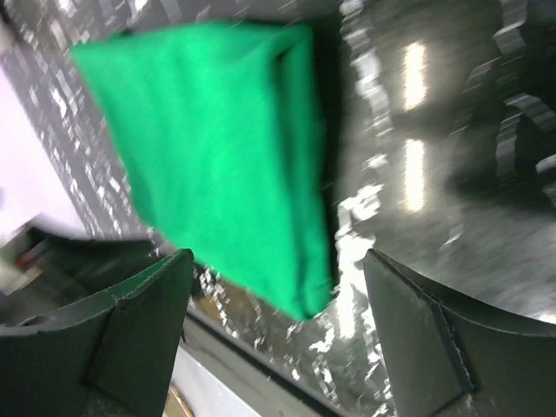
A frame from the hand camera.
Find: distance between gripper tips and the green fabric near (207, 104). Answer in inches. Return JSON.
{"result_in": 4.4}
